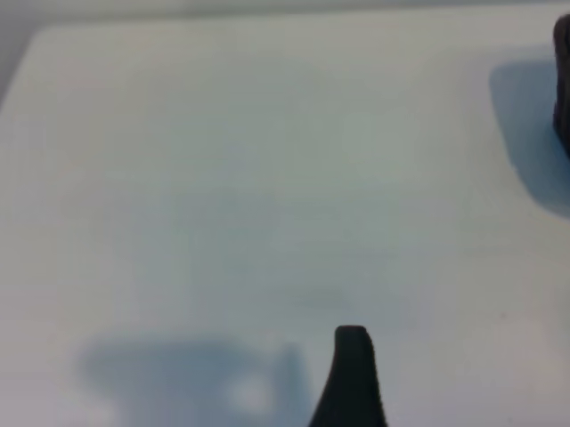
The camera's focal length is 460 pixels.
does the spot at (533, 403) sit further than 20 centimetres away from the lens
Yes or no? Yes.
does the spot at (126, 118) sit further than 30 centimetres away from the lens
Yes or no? Yes.
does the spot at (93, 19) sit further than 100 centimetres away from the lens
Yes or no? No.
